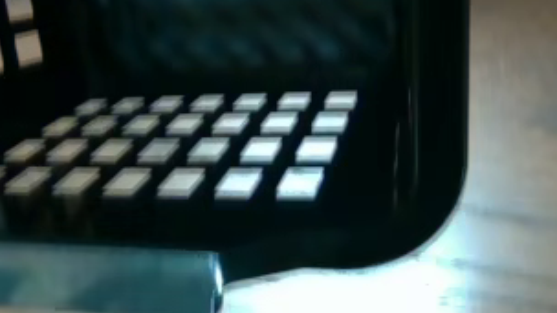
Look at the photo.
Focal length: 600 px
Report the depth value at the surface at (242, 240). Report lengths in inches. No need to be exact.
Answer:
Its depth is about 4in.
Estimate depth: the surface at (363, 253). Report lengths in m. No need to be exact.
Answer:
The surface at (363, 253) sits about 0.09m away.
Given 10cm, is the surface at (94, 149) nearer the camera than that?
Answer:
No
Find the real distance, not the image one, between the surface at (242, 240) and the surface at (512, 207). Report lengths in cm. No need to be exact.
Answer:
approx 11cm
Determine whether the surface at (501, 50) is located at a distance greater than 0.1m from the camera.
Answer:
Yes
